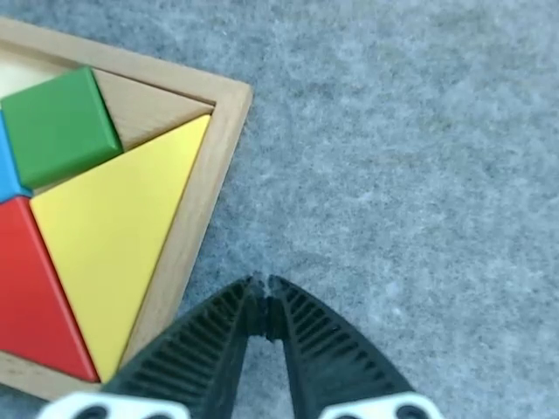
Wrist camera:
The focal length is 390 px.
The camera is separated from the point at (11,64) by 151 mm.
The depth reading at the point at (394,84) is 151 mm.
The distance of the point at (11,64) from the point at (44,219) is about 67 mm.
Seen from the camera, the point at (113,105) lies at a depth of 141 mm.
